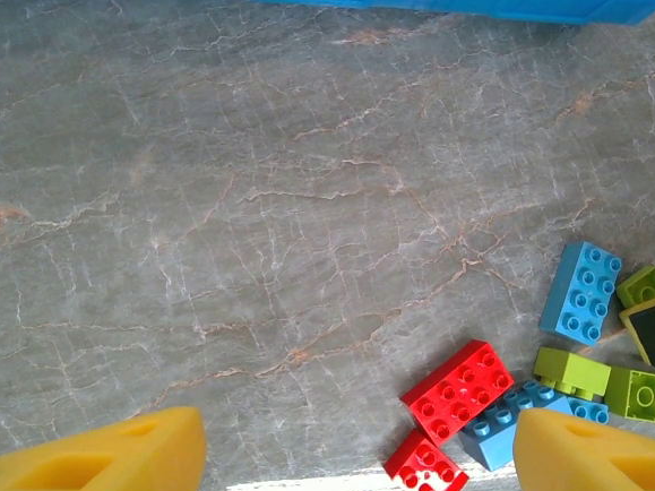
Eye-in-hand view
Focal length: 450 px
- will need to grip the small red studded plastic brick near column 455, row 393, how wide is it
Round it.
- 4 centimeters.
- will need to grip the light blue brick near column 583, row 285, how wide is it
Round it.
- 4 centimeters.
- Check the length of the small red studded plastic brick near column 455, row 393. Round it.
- 6 centimeters.
